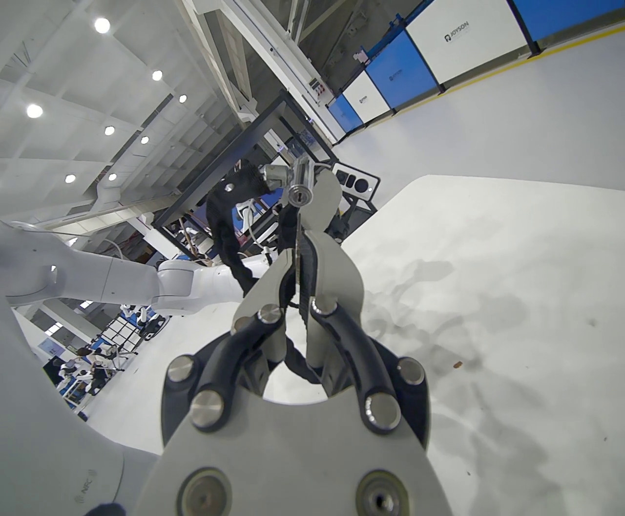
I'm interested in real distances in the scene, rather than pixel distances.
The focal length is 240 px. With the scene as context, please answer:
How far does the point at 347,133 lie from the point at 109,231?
22.319 feet

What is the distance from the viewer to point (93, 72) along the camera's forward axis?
10.618 feet

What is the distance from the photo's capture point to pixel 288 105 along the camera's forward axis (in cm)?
90.5

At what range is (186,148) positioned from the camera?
643.6 cm

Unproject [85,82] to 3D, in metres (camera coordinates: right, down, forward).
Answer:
(-3.406, -2.575, 3.249)

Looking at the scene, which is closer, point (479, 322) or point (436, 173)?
point (479, 322)

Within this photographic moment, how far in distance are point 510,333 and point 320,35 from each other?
7.545 metres

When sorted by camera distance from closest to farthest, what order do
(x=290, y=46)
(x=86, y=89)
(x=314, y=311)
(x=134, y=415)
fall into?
1. (x=314, y=311)
2. (x=134, y=415)
3. (x=86, y=89)
4. (x=290, y=46)

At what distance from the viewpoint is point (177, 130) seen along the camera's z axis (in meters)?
6.062

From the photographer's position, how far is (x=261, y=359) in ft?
0.267

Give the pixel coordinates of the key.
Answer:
[298,251]

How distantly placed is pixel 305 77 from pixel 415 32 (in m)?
2.153

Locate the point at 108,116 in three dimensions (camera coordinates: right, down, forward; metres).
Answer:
(-3.660, -2.461, 4.045)

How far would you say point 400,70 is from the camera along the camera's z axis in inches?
148.36

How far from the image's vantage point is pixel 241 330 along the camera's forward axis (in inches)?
3.17

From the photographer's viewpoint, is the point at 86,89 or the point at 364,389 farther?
the point at 86,89

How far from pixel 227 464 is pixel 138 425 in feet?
11.534

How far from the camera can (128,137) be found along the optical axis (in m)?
4.870
